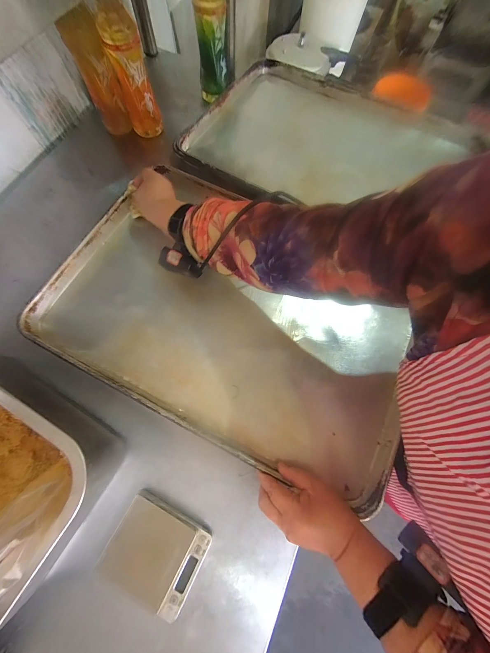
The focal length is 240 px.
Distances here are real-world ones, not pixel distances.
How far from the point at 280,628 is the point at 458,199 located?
1.420 metres

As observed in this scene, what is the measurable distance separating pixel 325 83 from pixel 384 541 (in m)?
1.614

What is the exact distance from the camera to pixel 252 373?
389 millimetres

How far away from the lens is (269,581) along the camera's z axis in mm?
323

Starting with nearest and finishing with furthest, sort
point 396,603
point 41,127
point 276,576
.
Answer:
point 396,603
point 276,576
point 41,127

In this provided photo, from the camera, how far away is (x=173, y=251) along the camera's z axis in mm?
363

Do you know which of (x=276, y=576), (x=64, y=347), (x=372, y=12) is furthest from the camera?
(x=372, y=12)

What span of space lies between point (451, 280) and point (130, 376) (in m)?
0.401

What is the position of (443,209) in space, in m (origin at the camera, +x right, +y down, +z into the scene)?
(0.122, -0.072, 0.145)

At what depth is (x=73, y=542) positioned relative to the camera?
1.130 feet

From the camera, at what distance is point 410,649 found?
208mm

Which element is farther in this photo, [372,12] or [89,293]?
[372,12]

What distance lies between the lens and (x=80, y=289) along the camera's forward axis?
1.348ft

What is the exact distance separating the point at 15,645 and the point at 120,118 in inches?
35.90

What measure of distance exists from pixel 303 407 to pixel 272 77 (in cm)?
83.2

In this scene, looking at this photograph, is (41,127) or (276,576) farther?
(41,127)

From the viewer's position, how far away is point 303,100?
61.2 cm

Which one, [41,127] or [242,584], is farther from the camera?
[41,127]

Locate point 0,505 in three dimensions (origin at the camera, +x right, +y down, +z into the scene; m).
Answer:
(-0.305, 0.223, 0.294)

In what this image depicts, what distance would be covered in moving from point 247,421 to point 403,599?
9.32 inches

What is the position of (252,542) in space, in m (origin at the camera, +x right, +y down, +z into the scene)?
(0.010, 0.309, 0.337)

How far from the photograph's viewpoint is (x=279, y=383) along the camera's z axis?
387 mm

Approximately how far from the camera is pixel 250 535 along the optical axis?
33.9 centimetres
